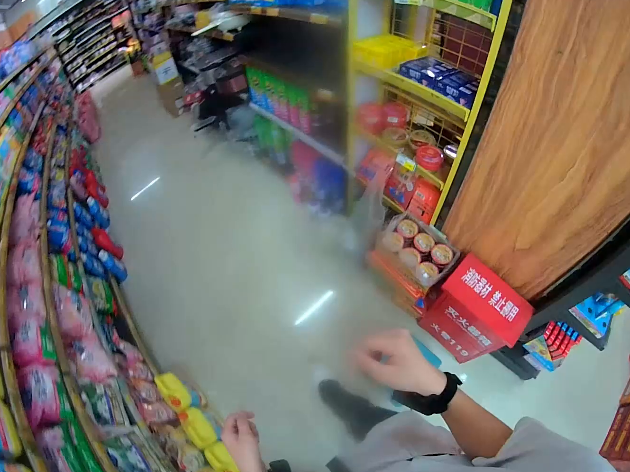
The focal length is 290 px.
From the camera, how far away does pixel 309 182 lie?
69.37 inches

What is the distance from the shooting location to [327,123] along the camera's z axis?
1.326 meters

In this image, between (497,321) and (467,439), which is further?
(497,321)

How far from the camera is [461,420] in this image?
12.90 inches

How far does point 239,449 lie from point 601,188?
3.166 feet

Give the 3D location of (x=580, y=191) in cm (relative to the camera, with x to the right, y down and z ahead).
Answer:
(69.7, -12.6, 52.6)

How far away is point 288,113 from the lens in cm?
155.3

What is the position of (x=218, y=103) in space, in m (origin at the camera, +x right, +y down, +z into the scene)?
(-0.831, -1.094, 2.153)

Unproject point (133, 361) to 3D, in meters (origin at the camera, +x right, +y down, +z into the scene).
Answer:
(-0.934, 0.615, 1.158)

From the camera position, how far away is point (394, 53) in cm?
81.0

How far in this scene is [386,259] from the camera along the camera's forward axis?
1.266 meters

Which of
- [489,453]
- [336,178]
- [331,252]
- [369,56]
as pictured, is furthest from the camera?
[331,252]

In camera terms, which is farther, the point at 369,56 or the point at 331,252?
the point at 331,252

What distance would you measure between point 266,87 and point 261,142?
20.15 inches

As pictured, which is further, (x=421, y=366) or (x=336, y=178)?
(x=336, y=178)

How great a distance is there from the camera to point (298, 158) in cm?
175.9

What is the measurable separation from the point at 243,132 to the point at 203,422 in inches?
75.53

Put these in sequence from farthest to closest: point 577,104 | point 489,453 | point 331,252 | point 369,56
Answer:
point 331,252 → point 369,56 → point 577,104 → point 489,453

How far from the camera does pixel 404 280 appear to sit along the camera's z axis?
1.198 m

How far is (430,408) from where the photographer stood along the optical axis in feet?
1.046

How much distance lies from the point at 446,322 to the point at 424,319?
0.141m

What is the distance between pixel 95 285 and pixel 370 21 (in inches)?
78.10

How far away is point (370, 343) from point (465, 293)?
0.779 meters
